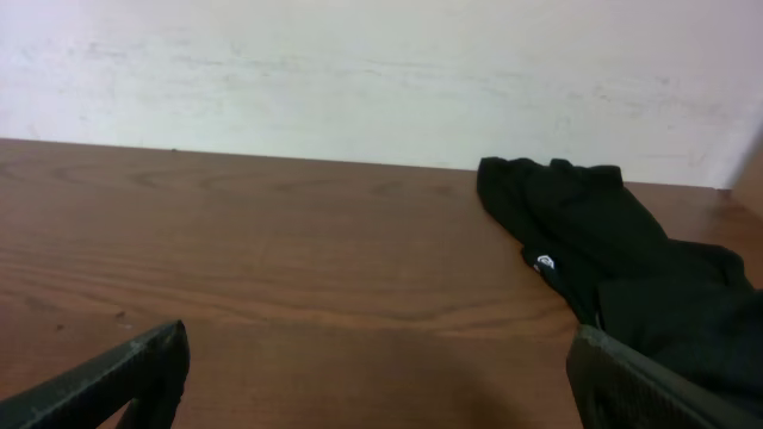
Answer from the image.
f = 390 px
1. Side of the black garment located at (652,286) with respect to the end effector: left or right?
right
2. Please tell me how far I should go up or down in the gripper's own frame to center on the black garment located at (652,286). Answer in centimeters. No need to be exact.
down 13 cm
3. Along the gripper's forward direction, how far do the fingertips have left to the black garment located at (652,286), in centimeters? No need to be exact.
22 cm
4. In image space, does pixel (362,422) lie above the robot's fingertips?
no
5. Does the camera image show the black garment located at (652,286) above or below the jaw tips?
above
